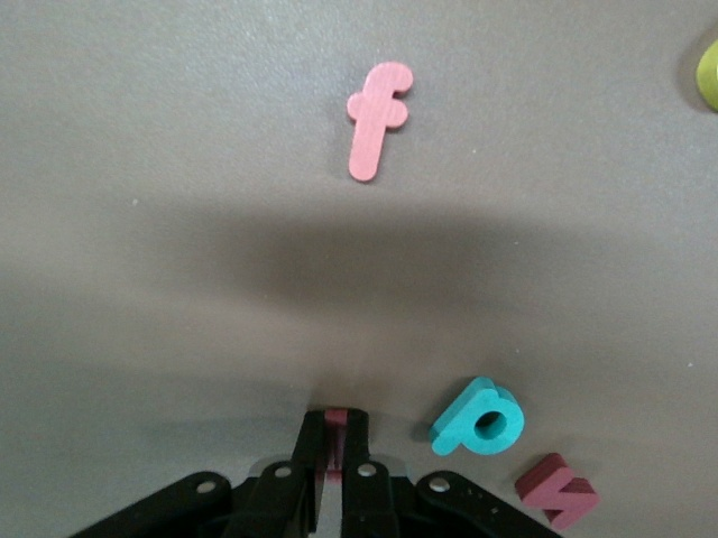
**How far from the camera would you say pixel column 467, row 156 is in inches?**
It's 5.2 inches away.

**Estimate the distance from the camera to pixel column 75, row 254. Report lengths in inches.**
It's about 5.4 inches away.

**Camera-to-pixel column 436, row 24 range in inches?**
Depth: 4.8 inches.

**From the viewpoint of this shot, is pixel column 470, row 17 under 10 inches away? (Y/N)**
Y.

**What depth would a depth sensor at the camera report for pixel column 123, row 316 in inches?**
Depth: 5.6 inches.

**how far pixel column 467, row 156 from pixel column 75, row 254
Report lengths in inches.**
About 5.0 inches, straight-line.

